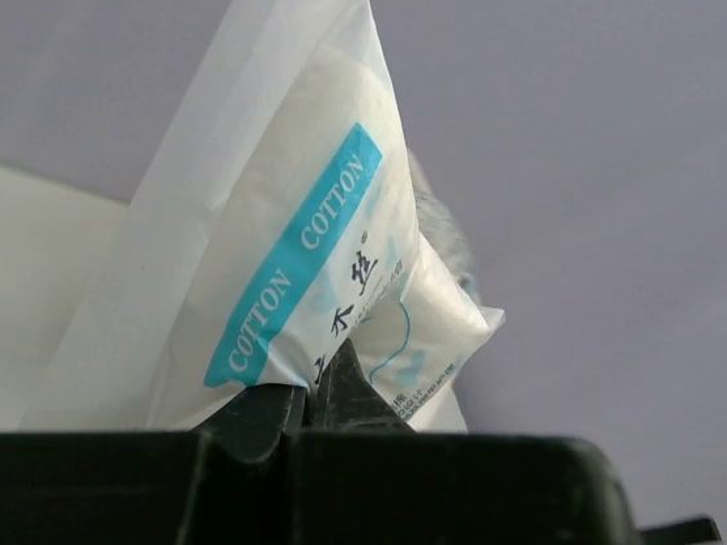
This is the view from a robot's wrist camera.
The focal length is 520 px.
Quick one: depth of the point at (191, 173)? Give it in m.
0.107
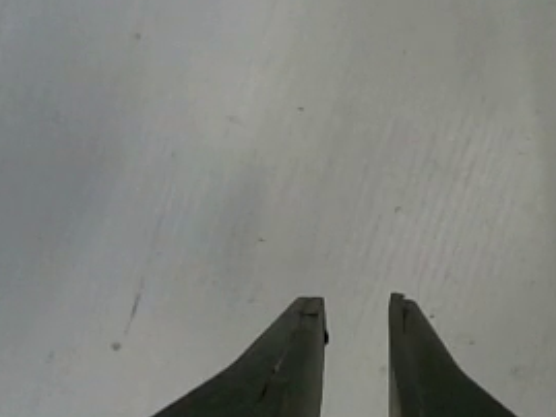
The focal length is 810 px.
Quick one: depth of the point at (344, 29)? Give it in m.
0.241
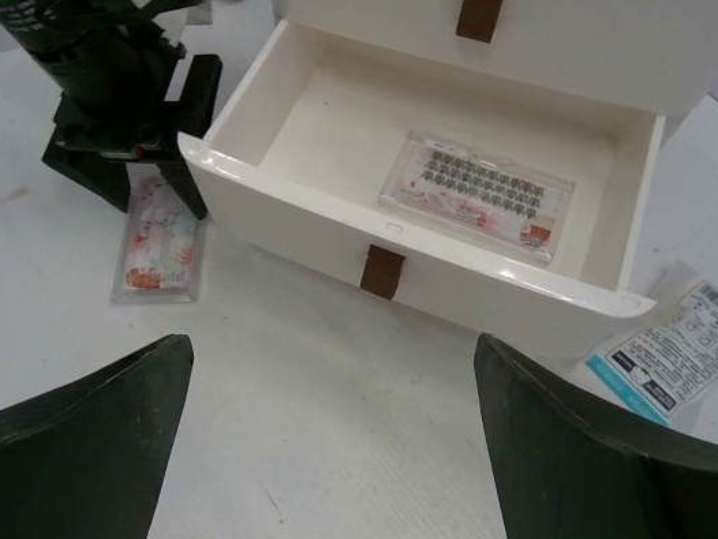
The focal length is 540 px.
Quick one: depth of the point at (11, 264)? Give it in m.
0.429
